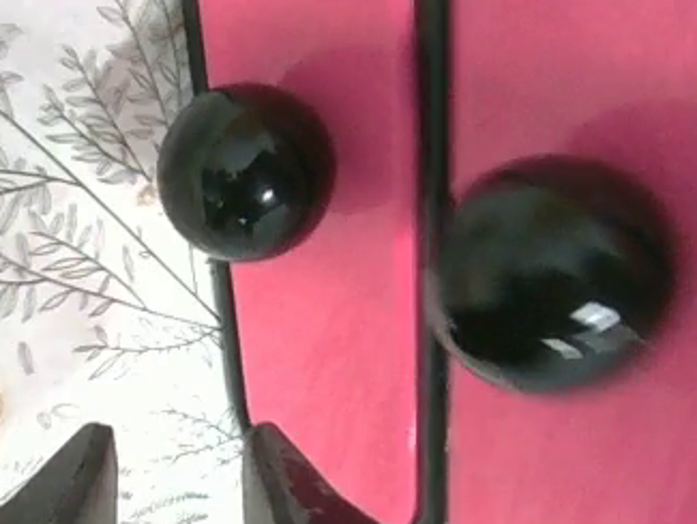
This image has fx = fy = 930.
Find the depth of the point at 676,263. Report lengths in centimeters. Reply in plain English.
The point at 676,263 sits 12.0cm from the camera.

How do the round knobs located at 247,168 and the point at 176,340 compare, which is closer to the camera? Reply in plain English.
Out of the round knobs located at 247,168 and the point at 176,340, closest to the camera is the round knobs located at 247,168.

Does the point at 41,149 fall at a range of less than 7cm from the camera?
No.

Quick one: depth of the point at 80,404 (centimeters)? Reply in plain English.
Measured from the camera, the point at 80,404 is 19.0cm away.

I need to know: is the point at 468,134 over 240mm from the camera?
No.

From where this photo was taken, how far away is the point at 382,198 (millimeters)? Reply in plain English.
From the viewpoint of this photo, the point at 382,198 is 155mm away.

